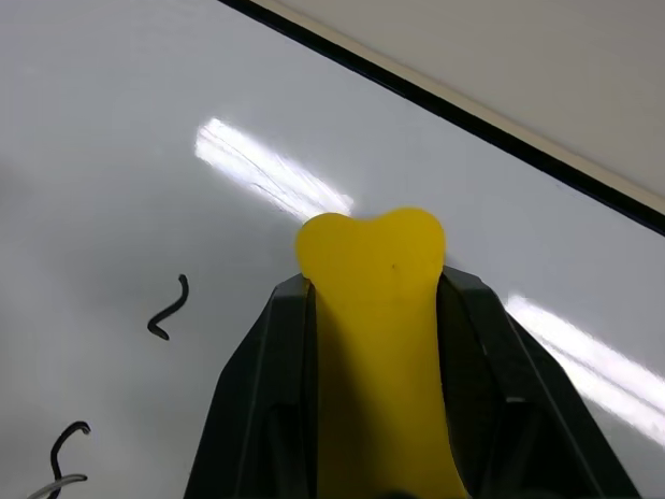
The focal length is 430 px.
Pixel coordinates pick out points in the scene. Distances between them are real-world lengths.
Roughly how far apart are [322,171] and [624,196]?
9.1cm

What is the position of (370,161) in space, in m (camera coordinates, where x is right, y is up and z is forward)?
(0.012, 0.028, 0.137)

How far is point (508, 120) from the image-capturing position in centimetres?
13.1

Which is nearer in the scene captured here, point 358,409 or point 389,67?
point 358,409

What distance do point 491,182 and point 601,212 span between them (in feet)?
0.108

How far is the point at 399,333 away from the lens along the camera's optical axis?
87 mm

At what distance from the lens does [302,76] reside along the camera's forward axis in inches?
5.74

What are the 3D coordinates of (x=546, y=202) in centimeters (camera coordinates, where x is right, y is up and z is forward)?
(6.5, 1.4, 12.8)

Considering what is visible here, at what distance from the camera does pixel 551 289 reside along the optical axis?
124mm

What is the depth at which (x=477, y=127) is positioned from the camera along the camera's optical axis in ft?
0.434

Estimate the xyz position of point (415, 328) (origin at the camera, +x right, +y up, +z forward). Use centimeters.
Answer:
(1.7, -1.6, 8.7)

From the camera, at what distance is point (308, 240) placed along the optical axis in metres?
0.093

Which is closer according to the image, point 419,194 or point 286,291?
point 286,291

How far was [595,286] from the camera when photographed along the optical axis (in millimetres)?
123

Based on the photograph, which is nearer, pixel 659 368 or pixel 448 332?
pixel 448 332

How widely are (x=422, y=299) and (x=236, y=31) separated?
121 mm

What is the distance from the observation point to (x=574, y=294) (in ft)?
0.403

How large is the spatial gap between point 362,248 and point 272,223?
53 mm

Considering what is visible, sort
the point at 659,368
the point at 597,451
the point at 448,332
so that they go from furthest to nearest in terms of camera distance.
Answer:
1. the point at 659,368
2. the point at 448,332
3. the point at 597,451

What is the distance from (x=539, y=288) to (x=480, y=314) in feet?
0.200

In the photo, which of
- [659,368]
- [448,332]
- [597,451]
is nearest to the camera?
[597,451]

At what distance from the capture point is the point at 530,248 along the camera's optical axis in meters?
0.127

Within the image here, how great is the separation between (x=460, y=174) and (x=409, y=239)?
0.173 feet
